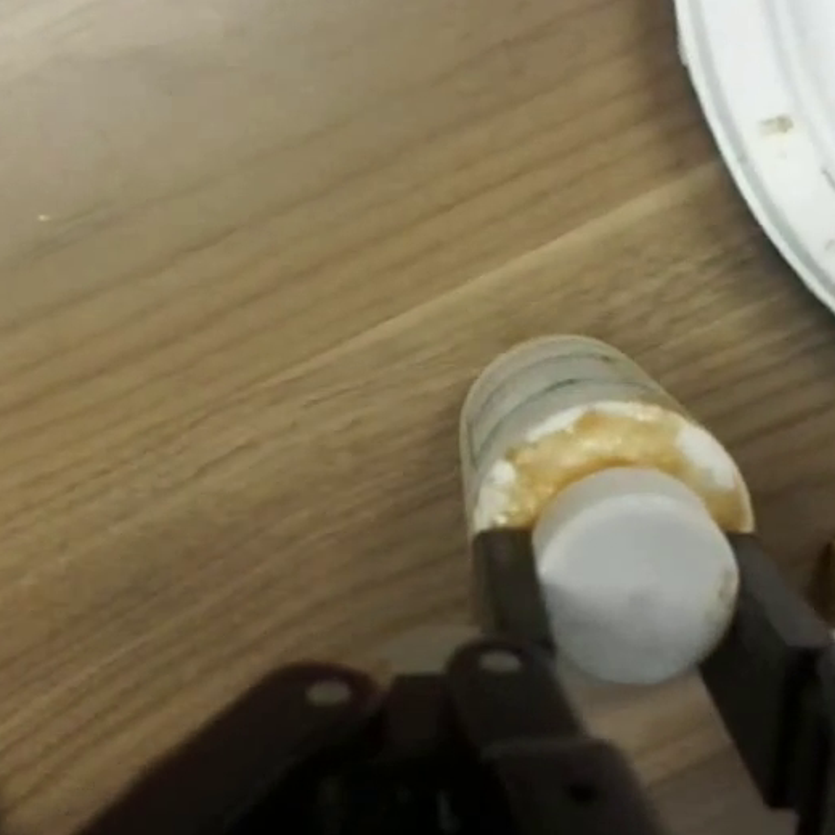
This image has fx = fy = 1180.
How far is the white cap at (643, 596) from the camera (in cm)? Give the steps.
Actual size: about 2.8 cm
Opposite edges: (609, 468), (666, 678)
Size in pixels = sqrt((666 - 609)^2 + (678 - 468)^2) = 218 px
Distance from the camera = focal length * actual size / size in pixels = 1180 * 2.8 / 218 = 15.2 cm
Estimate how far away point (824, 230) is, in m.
0.222
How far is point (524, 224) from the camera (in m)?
0.242
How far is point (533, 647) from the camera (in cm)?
13.1
